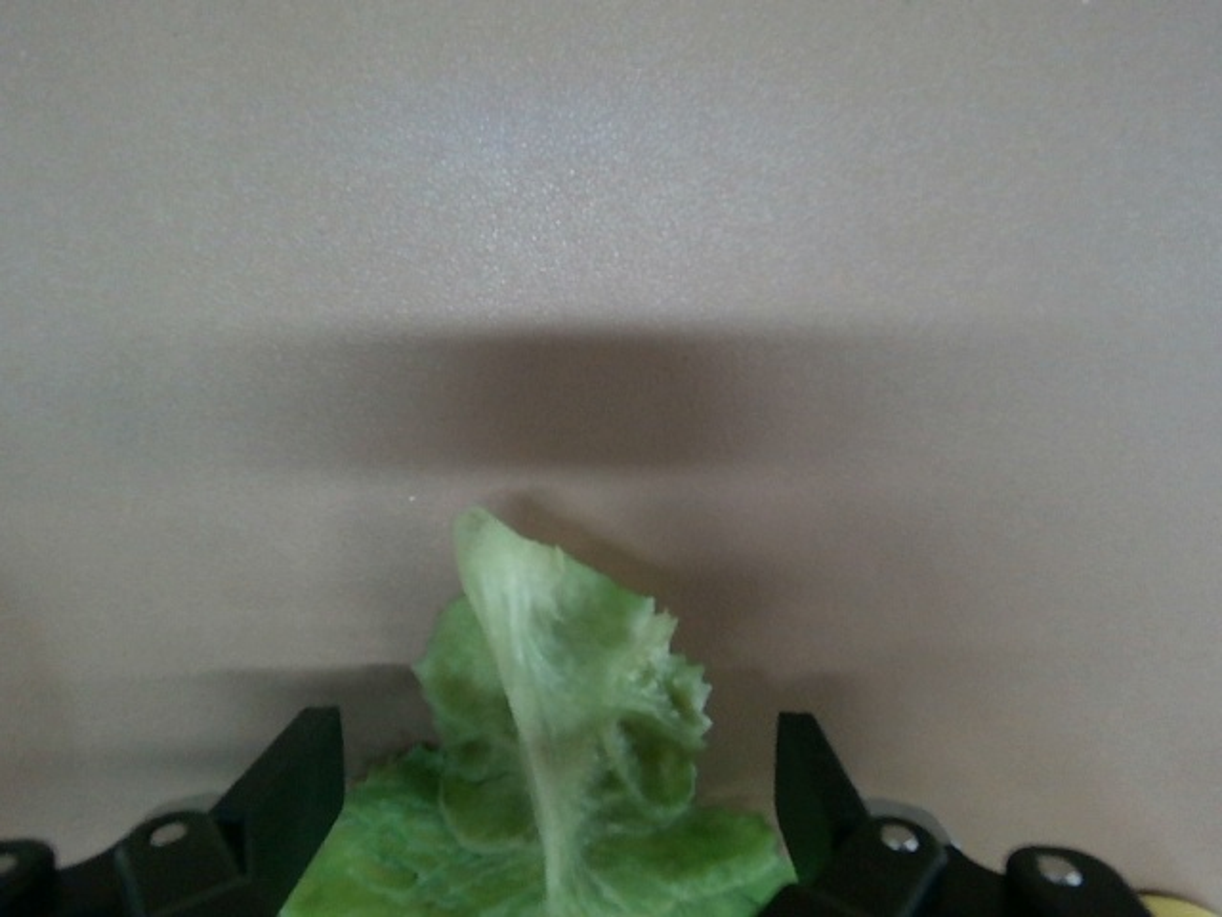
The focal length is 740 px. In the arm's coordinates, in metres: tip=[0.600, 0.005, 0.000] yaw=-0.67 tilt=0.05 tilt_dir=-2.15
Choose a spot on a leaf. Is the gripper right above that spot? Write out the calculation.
Leaf: pixel (564, 765)
Going straight down, the gripper lands at: (567, 730)
Error right in the image ≈ 0.001 m
Error up in the image ≈ 0.002 m
Image right, in the arm's axes = (cos(yaw), sin(yaw)) = (cos(-0.67), sin(-0.67)) = (0.784, -0.621)
Image up, in the arm's axes = (-sin(yaw), cos(yaw)) = (0.621, 0.784)
Move = error right · image right + error up · image up = 0.001 · (0.784, -0.621) + 0.002 · (0.621, 0.784) = (0.002, 0.001) m
Target = tip + move = (0.600, 0.005) + (0.002, 0.001) = (0.602, 0.006) m
Length of the move = √(0.002² + 0.001²) = 0.002 m
Lined up (within 0.02 m)? 0.002 < 0.02, so yes
